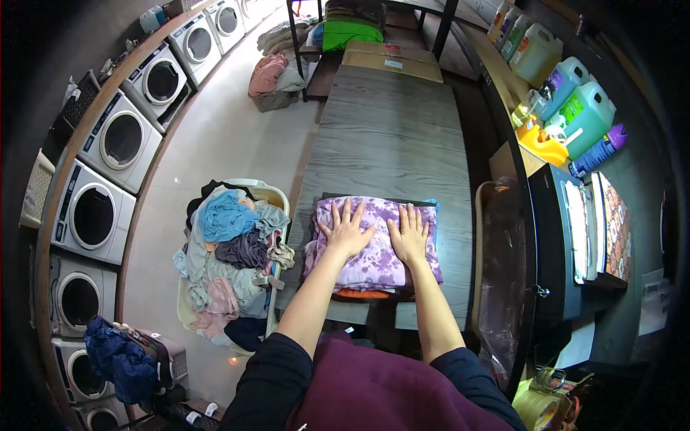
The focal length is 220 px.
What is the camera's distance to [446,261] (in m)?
0.63

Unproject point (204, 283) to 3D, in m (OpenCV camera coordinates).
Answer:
(-0.410, 0.163, 0.553)

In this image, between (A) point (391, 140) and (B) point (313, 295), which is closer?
(B) point (313, 295)

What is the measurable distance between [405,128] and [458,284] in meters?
0.57

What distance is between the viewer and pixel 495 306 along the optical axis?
1.906 ft

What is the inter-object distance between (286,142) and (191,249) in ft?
3.87

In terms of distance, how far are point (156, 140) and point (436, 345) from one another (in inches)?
90.40

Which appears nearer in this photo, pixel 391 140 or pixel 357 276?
pixel 357 276

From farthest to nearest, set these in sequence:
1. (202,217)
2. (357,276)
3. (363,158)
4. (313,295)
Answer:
(363,158) > (202,217) > (357,276) > (313,295)

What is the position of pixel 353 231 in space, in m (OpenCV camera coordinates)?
(0.027, 0.006, 0.515)

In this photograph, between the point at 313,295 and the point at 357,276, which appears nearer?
the point at 313,295

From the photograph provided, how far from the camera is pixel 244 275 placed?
0.57 m

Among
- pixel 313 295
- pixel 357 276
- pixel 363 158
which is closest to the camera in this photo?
pixel 313 295

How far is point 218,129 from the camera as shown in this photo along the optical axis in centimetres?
153.4

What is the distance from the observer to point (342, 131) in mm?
722

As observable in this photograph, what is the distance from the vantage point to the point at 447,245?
63.8cm

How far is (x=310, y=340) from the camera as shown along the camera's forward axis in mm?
319

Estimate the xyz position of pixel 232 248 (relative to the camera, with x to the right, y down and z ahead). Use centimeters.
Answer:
(-30.4, 5.4, 56.1)

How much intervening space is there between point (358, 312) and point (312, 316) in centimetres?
26.6

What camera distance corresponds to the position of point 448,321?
1.149 feet

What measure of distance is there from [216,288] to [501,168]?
1361mm

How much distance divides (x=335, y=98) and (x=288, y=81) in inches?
33.40

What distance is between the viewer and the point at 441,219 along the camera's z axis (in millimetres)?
664
